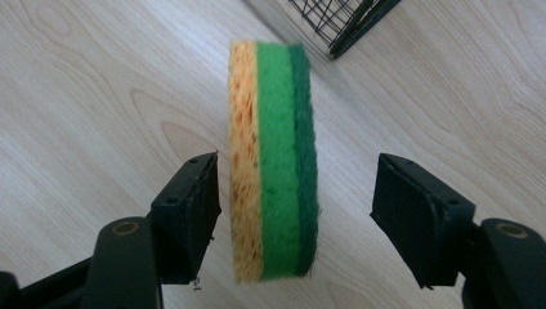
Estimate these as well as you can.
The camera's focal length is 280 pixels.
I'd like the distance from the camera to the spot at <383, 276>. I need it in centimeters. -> 18.3 cm from the camera.
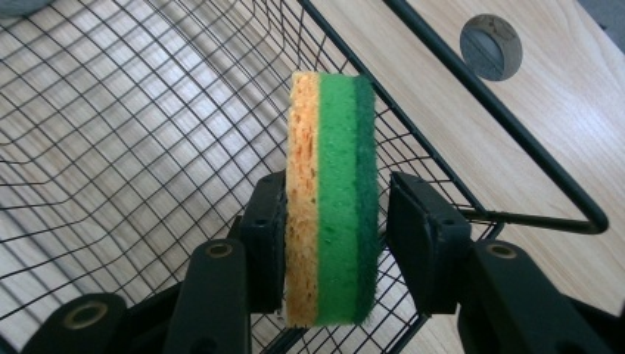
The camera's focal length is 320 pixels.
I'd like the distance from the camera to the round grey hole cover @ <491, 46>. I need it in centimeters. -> 23.7 cm from the camera.
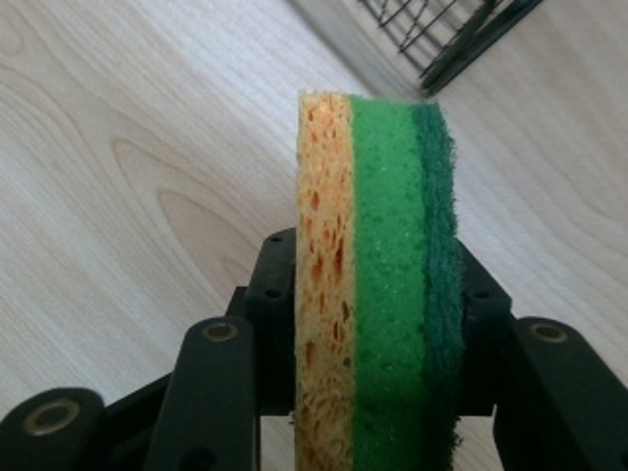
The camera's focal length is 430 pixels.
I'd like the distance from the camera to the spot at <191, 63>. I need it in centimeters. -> 17.8 cm from the camera.
